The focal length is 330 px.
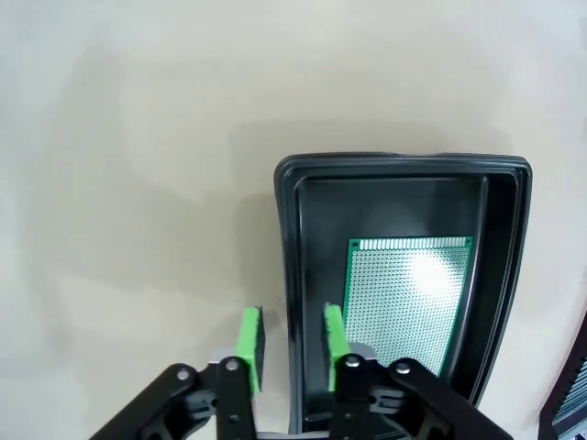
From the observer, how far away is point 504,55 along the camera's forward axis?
0.16 m

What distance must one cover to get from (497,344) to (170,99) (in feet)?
0.77

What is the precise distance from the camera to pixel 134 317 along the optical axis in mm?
171

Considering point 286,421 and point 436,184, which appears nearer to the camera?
point 436,184

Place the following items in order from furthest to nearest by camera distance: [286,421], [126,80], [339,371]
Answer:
[286,421] → [126,80] → [339,371]

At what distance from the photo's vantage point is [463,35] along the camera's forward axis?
0.15 meters

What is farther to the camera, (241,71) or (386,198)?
(386,198)

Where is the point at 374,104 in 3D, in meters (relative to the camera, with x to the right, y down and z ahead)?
(0.041, -0.061, 0.157)

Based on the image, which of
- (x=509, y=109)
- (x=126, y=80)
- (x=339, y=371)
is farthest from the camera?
(x=509, y=109)

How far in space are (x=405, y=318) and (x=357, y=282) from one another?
4.4cm

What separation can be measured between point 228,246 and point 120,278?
65mm

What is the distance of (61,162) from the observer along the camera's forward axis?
143 millimetres

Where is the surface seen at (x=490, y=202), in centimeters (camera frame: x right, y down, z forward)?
(11.6, -1.3, 17.2)

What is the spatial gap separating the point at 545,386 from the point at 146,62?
445 millimetres

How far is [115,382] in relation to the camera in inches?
7.17

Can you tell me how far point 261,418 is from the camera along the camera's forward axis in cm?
20.3

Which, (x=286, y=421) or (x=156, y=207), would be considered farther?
(x=286, y=421)

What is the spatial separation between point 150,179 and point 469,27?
0.20 meters

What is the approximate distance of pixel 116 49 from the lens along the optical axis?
5.21 inches

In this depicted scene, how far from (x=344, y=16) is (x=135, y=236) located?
0.16m

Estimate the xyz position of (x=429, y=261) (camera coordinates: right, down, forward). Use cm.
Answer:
(8.0, 2.2, 18.3)

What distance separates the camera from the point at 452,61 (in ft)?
0.51

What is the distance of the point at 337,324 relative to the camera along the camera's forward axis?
0.433ft
